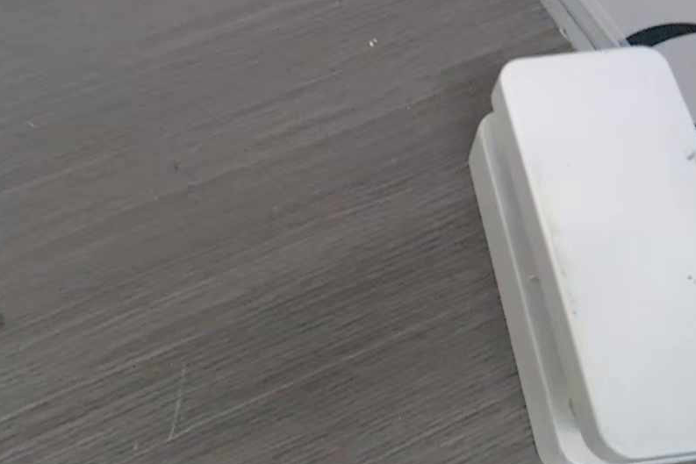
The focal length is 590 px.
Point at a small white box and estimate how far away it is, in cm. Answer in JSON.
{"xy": [651, 354], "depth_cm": 19.0}
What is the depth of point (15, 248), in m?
0.27
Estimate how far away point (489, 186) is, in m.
0.25
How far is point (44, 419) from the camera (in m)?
0.23
